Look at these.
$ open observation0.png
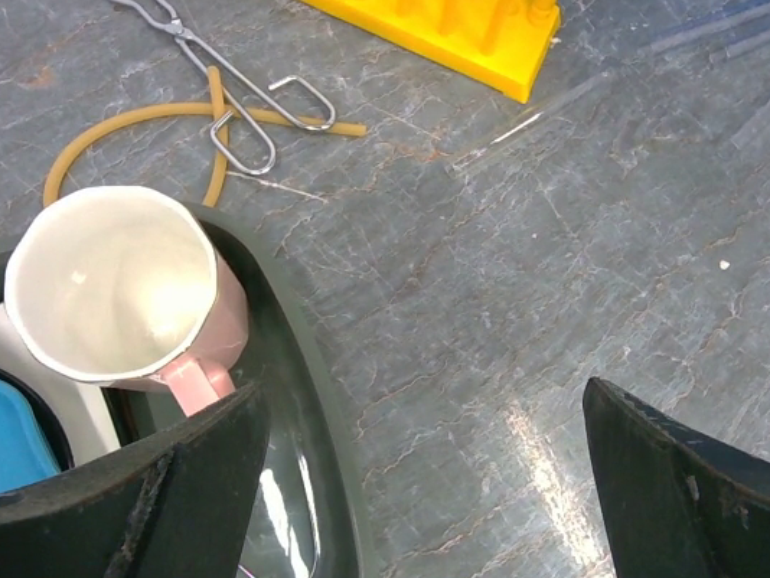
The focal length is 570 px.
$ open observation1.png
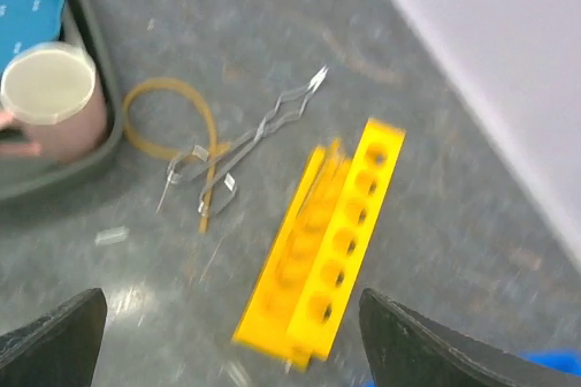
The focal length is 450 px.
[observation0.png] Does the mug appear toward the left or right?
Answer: left
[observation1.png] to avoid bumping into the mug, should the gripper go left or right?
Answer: right
